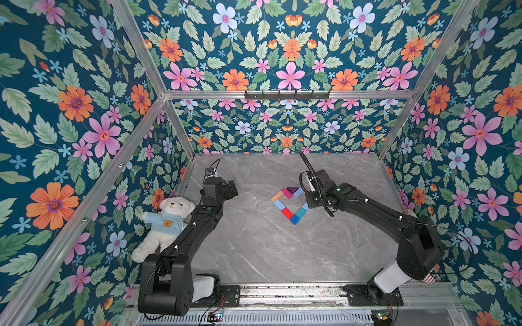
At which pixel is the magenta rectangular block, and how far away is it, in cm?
(286, 192), 103.8 cm
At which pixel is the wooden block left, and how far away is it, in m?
(280, 194), 1.029 m
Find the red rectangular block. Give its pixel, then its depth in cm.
(286, 212), 98.5 cm
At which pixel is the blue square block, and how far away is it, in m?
(295, 219), 0.948 m
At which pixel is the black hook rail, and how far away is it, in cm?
(249, 94), 93.2 cm
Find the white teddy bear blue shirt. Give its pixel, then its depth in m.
(165, 224), 0.849 m
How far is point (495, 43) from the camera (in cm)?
62.0
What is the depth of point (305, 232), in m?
0.915
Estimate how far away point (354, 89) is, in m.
0.948
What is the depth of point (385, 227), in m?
0.508
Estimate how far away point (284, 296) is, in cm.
76.4
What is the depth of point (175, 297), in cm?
41.3
